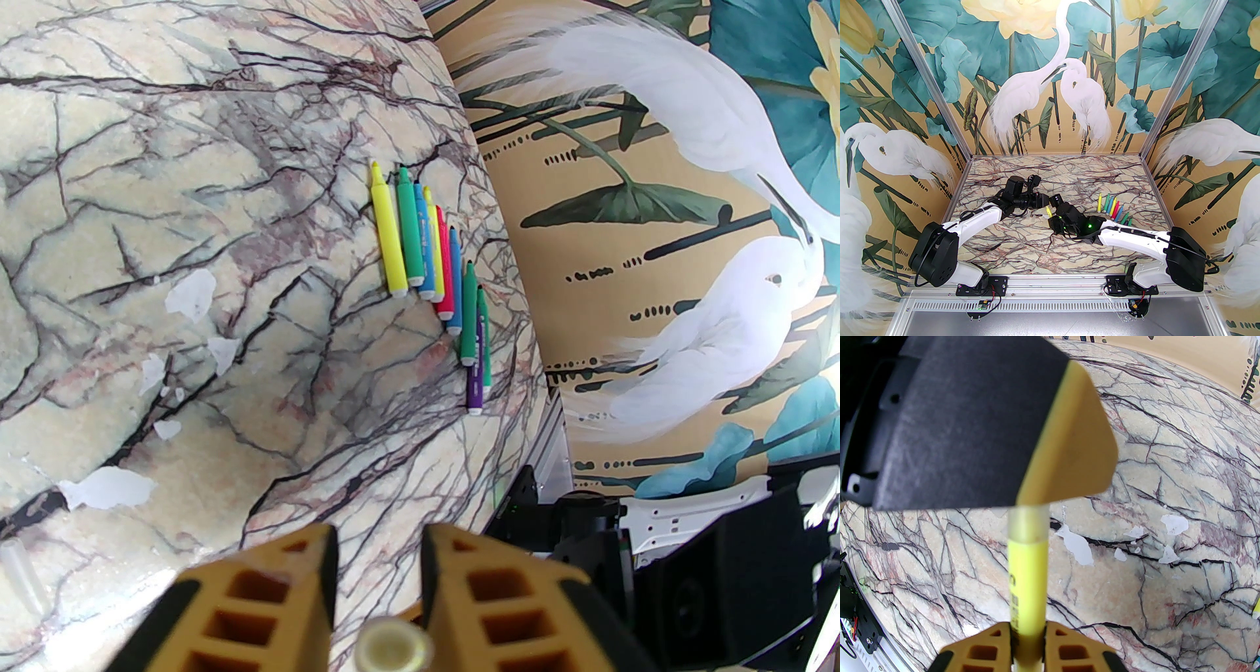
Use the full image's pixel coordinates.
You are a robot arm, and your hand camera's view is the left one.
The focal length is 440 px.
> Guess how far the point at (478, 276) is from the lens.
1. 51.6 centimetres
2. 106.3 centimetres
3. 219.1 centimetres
1
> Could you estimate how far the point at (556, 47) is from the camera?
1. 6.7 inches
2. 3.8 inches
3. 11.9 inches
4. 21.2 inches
4
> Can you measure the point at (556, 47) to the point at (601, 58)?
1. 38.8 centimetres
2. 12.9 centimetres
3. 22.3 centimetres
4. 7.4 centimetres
4
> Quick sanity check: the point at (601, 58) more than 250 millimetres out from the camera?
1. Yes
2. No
1
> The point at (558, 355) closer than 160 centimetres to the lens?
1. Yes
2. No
1
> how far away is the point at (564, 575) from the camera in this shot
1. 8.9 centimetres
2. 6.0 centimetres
2
